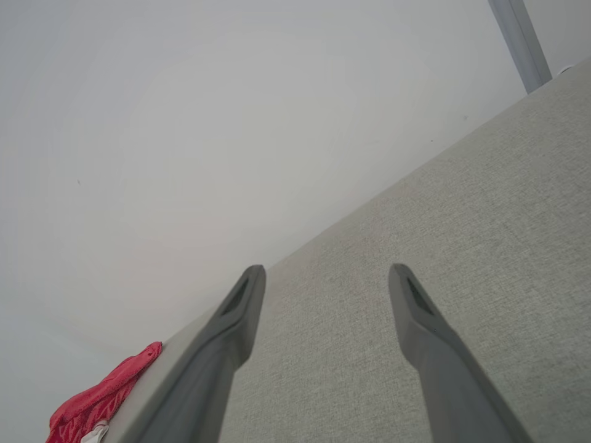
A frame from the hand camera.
The z-distance from the camera to the point at (8, 160) is 635 millimeters.
For the garment near (102, 394) versus the point at (364, 258), closer to the camera is the point at (364, 258).
The estimated depth of the point at (87, 281) from the camera is 776 millimeters.
